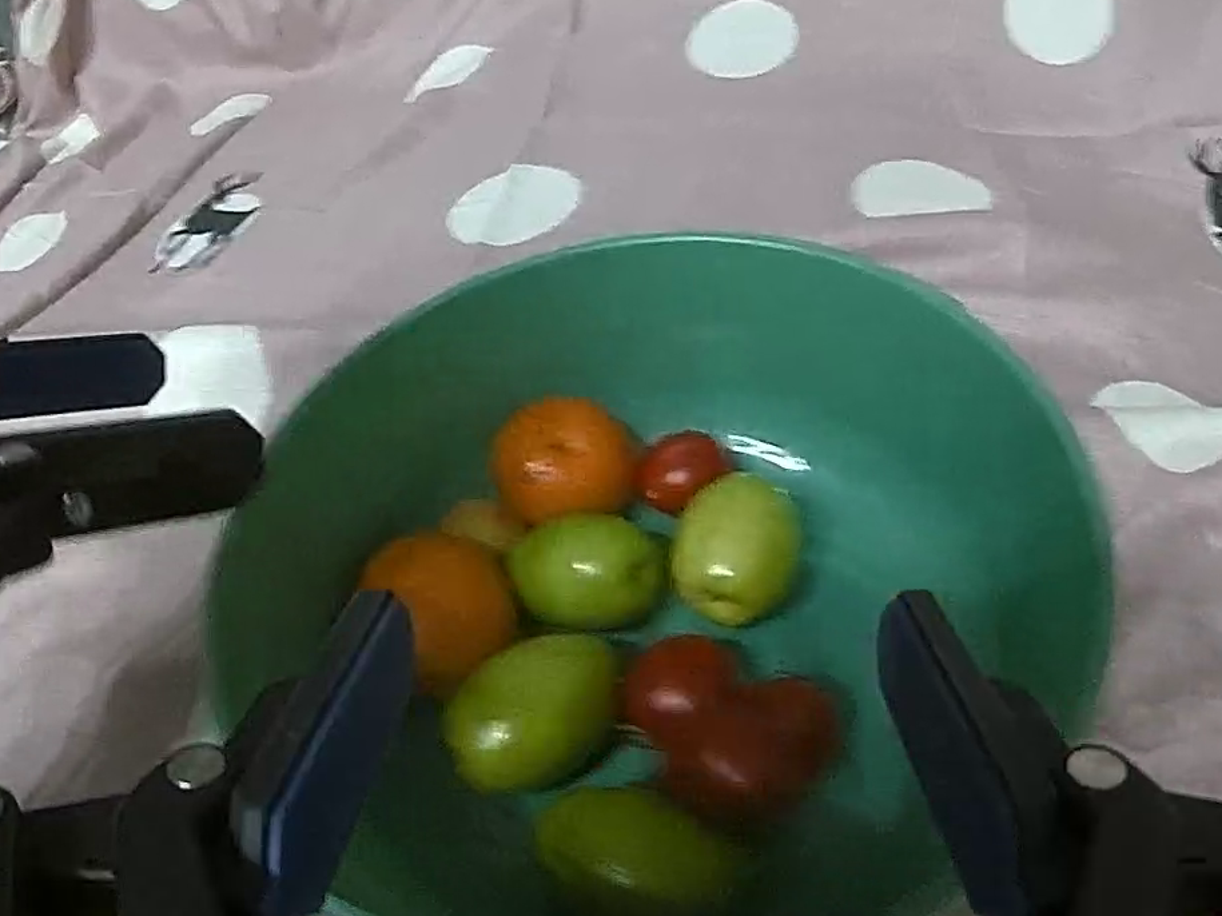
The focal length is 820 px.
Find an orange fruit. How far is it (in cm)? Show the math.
Position in the image: (565, 457)
Endpoints: (491, 468), (638, 448)
Apparent size = √((638 − 491)² + (468 − 448)²) = 148 px
True size ≈ 4.5 cm
Distance = focal length × true size / apparent size = 820 × 4.5 / 148 = 24.9 cm
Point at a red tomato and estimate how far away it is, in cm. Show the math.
Position in the image: (676, 464)
Endpoints: (641, 499), (714, 439)
Apparent size = √((714 − 641)² + (499 − 439)²) = 94 px
True size ≈ 2.8 cm
Distance = focal length × true size / apparent size = 820 × 2.8 / 94 = 24.4 cm
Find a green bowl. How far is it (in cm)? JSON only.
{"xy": [928, 464], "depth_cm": 22.3}
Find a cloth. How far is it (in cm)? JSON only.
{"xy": [943, 11], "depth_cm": 44.7}
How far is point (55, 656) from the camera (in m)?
0.23
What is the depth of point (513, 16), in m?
0.52
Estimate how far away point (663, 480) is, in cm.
24.7
